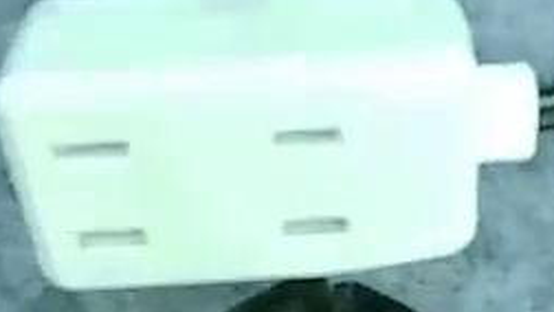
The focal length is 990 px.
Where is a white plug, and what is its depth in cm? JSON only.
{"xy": [236, 132], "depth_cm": 12.3}
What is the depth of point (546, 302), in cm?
15.5
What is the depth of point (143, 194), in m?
0.127
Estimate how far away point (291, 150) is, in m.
0.125
